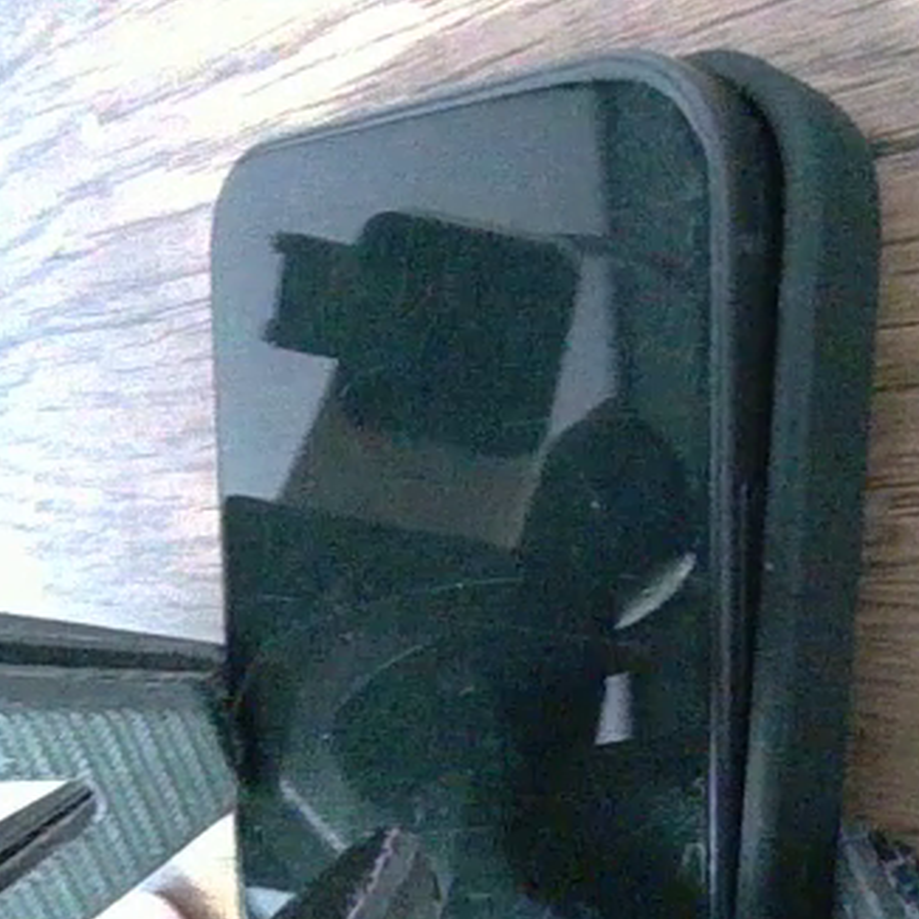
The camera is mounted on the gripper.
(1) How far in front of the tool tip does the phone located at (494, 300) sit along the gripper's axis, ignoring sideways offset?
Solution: About 2.2 cm.
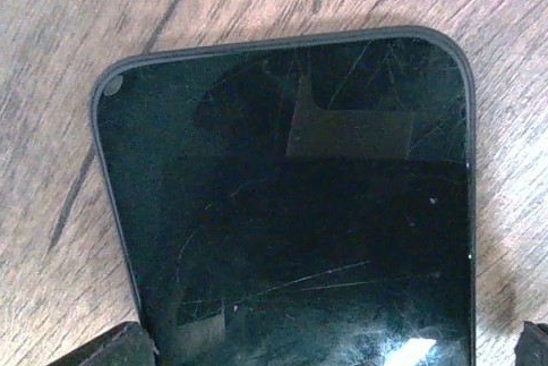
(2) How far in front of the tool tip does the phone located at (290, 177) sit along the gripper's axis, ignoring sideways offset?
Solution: About 0.8 cm.
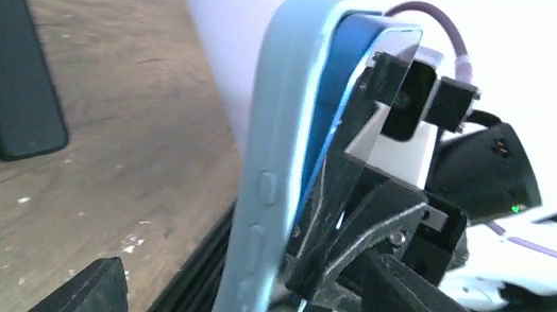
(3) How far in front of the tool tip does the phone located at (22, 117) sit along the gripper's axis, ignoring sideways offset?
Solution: About 23.4 cm.
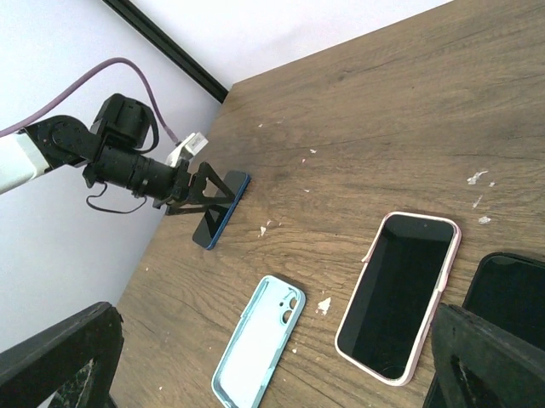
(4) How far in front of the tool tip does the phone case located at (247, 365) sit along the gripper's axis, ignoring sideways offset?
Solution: About 19.7 cm.
